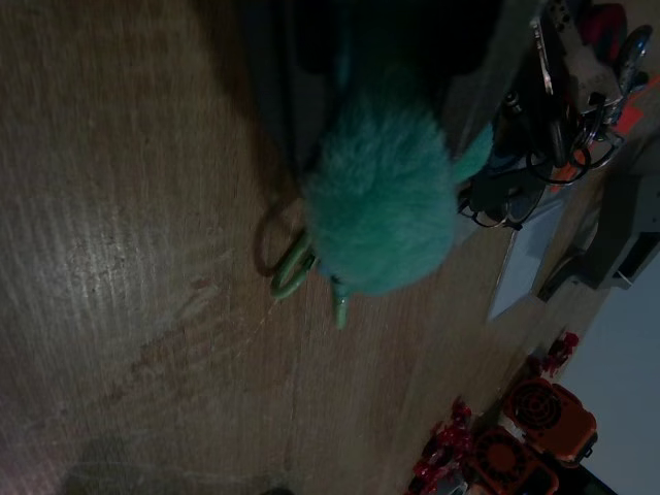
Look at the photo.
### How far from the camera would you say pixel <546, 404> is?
17.8 inches

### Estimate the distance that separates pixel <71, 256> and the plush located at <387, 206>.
3.2 inches

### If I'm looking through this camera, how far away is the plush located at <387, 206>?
3.0 inches

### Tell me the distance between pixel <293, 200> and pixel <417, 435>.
11.0 inches

